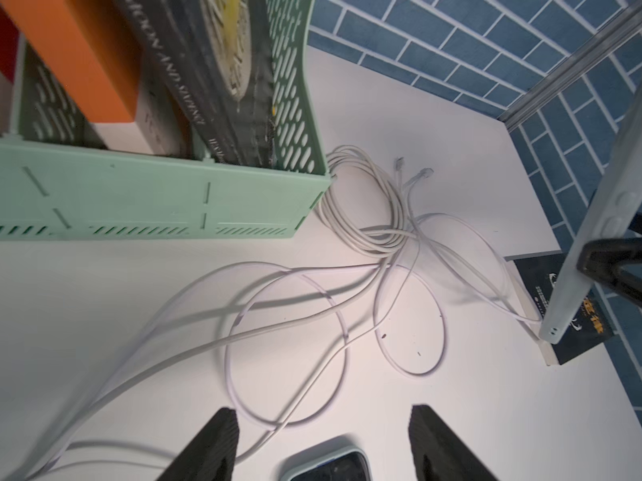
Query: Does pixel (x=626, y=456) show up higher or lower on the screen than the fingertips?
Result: Lower.
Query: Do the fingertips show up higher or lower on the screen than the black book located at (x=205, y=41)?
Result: Lower.
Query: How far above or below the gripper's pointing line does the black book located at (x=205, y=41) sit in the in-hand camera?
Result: Up 11.2 centimeters.
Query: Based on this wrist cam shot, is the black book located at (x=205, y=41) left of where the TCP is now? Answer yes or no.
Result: Yes.
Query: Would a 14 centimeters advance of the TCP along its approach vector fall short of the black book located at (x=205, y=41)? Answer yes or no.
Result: No.
